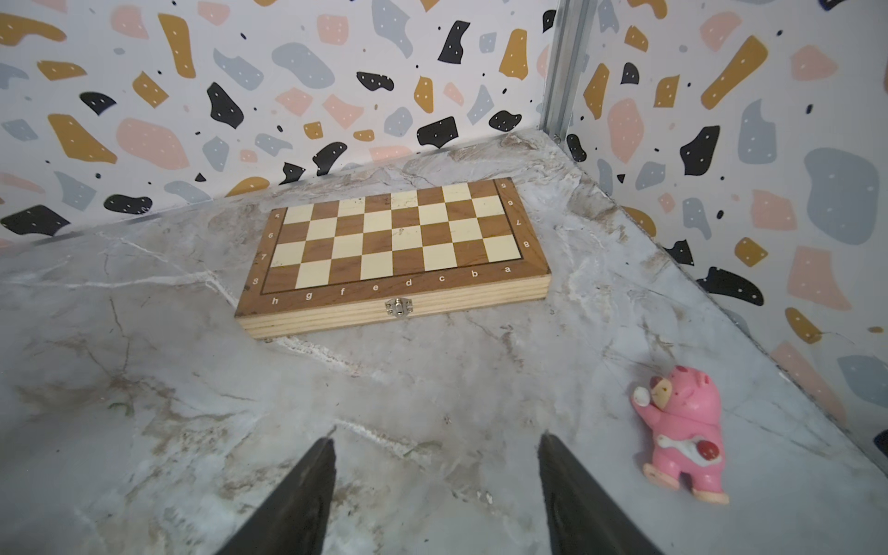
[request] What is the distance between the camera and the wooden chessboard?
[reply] approx. 0.258 metres
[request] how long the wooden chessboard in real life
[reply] approx. 0.238 metres
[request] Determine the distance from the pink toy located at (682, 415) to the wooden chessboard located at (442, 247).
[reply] approx. 0.183 metres
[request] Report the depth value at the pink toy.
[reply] approx. 0.173 metres
